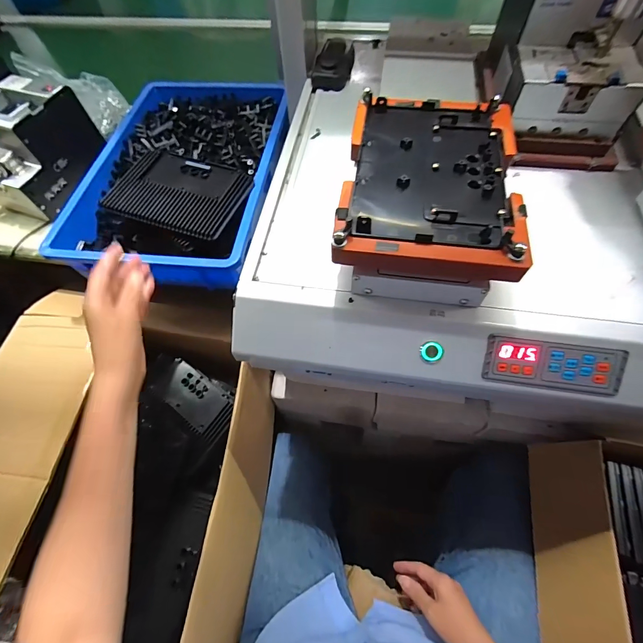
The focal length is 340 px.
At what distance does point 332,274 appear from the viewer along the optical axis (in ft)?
1.16

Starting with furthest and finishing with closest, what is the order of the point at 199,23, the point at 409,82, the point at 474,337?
1. the point at 199,23
2. the point at 409,82
3. the point at 474,337

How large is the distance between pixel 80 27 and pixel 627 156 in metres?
1.59

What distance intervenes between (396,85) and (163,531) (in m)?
0.71

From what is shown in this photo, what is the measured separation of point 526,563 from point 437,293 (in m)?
0.47

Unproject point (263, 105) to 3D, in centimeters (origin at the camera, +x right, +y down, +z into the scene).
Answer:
(-11.0, -40.5, 64.7)

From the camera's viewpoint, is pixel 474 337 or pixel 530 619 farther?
pixel 530 619

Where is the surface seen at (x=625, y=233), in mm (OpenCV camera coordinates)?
(316, -91, 359)

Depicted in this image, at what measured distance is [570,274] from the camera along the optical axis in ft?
1.24

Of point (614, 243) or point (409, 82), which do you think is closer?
point (614, 243)

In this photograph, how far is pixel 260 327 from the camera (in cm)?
35.0

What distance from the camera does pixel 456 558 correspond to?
53.8cm

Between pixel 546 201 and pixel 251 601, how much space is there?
2.249 feet

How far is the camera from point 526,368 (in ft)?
1.04

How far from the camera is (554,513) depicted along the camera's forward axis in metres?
0.63

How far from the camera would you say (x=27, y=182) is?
561 millimetres

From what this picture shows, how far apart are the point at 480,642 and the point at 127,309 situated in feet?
1.83

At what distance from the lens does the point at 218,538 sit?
446 millimetres

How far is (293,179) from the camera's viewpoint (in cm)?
42.3

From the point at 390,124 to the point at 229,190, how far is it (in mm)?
246

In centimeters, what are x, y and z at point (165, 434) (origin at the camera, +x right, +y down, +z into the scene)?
(-24.9, 18.0, 55.0)

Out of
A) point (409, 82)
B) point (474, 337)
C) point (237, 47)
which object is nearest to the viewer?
point (474, 337)

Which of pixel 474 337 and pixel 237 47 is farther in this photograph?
pixel 237 47
